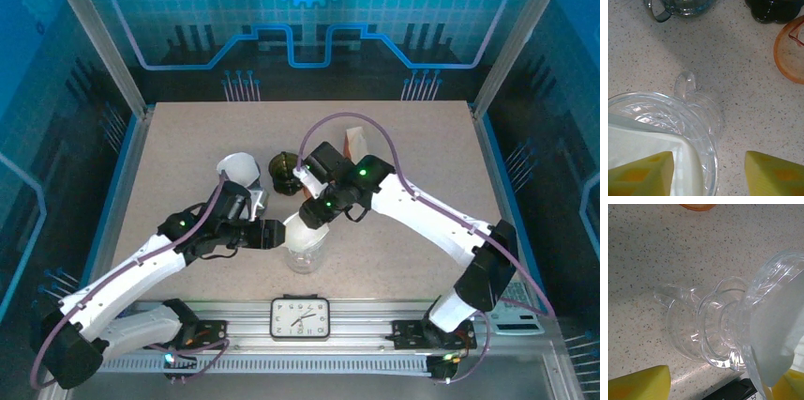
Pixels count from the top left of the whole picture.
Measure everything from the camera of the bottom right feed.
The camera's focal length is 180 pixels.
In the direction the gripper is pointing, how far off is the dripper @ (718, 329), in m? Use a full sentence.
Projected onto the approach axis, the distance from the fingertips to the dripper @ (718, 329) comes to 0.167 m.
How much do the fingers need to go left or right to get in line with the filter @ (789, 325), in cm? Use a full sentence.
I need to move sideways to line up with the filter @ (789, 325), and the move is 3.2 cm to the right.
